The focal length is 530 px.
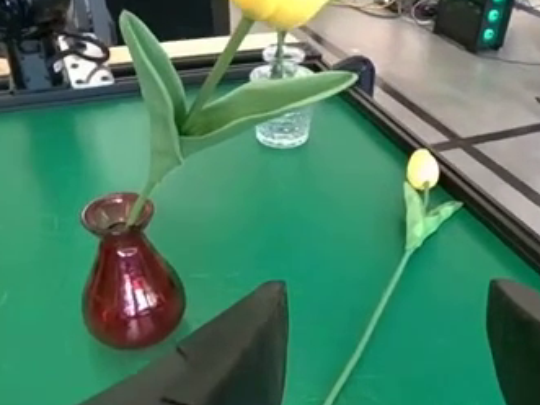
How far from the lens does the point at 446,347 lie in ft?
1.225

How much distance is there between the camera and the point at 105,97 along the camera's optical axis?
706 millimetres

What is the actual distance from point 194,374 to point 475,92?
10.360 feet

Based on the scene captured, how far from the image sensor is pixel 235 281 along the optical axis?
43.2 centimetres

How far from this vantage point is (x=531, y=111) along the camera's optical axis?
2741mm

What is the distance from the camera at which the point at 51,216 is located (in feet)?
1.659

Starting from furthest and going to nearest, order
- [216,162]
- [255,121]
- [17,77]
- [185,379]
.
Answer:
[17,77] → [216,162] → [255,121] → [185,379]

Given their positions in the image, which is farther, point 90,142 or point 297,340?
point 90,142

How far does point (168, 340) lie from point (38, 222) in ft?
0.631

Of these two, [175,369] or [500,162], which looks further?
[500,162]

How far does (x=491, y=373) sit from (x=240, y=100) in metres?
0.267

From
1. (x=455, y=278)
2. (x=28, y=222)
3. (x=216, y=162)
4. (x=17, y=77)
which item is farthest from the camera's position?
(x=17, y=77)

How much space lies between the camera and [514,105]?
2812 millimetres

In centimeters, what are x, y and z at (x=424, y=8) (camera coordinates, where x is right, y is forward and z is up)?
(116.7, 390.7, 145.0)

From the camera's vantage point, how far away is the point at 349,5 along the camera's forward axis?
165.08 inches

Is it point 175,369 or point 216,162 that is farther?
point 216,162

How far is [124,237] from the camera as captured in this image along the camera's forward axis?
0.336 metres

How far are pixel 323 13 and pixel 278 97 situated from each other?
13.270ft

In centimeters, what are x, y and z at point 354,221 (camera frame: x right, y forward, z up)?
(8.2, 49.9, -1.8)

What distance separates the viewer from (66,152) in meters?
0.597

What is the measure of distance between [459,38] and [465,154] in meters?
1.515

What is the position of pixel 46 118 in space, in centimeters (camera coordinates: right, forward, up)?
(-26.2, 66.4, 9.9)

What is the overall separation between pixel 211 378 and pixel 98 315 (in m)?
0.313
